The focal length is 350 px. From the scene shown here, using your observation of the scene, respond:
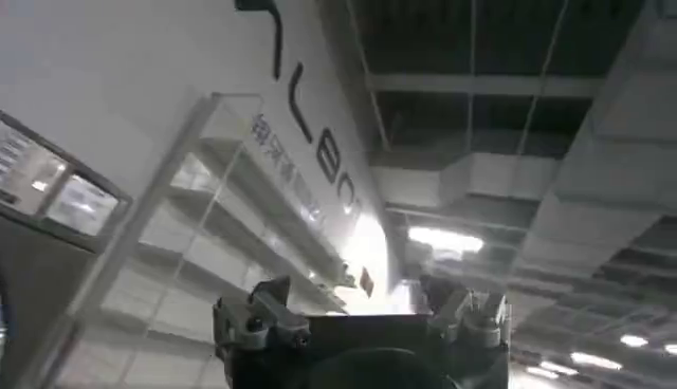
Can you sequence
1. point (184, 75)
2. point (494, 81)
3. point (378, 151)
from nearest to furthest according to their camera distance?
point (184, 75) → point (494, 81) → point (378, 151)

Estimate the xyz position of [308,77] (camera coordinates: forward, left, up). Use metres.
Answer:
(3.103, 0.305, 1.096)

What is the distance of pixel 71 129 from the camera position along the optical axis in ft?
4.56

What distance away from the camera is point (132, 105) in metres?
1.62

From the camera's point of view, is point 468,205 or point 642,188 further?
point 468,205

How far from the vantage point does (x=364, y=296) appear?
5.89m

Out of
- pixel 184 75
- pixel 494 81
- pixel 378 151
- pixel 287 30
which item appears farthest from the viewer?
pixel 378 151

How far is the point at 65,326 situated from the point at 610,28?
4.87 meters

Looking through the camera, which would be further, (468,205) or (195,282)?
(468,205)

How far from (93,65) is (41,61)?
185 mm

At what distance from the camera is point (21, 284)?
1.884 ft

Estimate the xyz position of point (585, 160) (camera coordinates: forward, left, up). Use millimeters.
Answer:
(3737, -2615, 444)

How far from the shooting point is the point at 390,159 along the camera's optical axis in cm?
510.6

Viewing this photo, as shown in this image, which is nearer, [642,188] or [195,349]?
[195,349]

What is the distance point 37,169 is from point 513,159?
496.2 centimetres

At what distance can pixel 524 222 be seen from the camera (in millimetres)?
5593

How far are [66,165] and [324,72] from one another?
3002 mm

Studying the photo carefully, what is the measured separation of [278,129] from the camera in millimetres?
2794

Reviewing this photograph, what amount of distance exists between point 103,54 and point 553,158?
15.444ft

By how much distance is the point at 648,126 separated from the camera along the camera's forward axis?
122.29 inches

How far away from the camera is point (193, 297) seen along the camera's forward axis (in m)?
2.19

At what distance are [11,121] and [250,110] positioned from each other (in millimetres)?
1470

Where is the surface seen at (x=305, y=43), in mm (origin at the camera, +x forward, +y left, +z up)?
(2953, 317, 1331)
